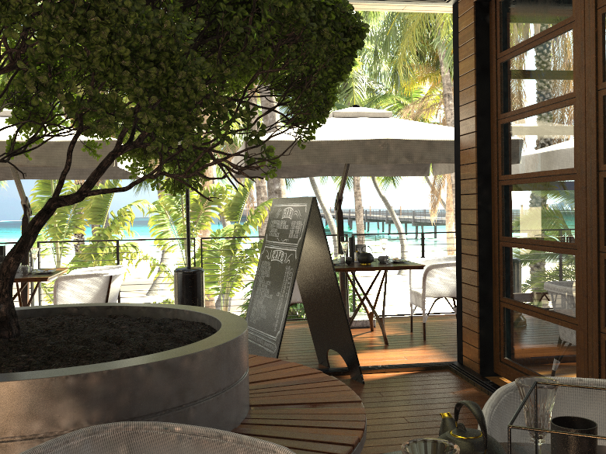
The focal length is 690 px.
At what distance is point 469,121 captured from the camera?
5278 millimetres

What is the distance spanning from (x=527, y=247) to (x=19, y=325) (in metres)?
3.27

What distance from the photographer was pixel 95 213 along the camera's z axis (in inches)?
468

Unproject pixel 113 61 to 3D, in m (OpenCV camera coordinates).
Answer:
(-0.44, -0.38, 1.58)

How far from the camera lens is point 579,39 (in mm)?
3952

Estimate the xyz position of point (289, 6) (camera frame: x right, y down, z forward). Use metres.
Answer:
(-0.04, -0.60, 1.88)

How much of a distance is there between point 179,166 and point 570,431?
8.56 ft

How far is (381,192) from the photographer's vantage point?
38329mm

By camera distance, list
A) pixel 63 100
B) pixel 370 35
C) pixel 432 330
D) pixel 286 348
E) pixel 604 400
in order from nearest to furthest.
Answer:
pixel 63 100, pixel 604 400, pixel 286 348, pixel 432 330, pixel 370 35

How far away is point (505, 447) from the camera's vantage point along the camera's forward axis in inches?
63.6

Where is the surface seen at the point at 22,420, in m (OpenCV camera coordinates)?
(-0.79, 0.54, 1.95)

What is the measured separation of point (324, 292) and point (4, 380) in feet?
11.4

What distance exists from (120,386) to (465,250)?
3.83 metres

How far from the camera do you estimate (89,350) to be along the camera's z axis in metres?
2.41

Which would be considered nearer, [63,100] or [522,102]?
[63,100]

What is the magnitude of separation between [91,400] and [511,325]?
365cm

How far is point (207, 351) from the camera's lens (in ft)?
7.62

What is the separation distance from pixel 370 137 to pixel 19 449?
13.9 ft

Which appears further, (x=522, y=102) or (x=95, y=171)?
(x=522, y=102)

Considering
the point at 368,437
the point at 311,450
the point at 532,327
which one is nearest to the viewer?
the point at 311,450

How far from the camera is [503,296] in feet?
16.7

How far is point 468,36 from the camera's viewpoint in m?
5.25

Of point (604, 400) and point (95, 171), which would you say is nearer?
point (604, 400)
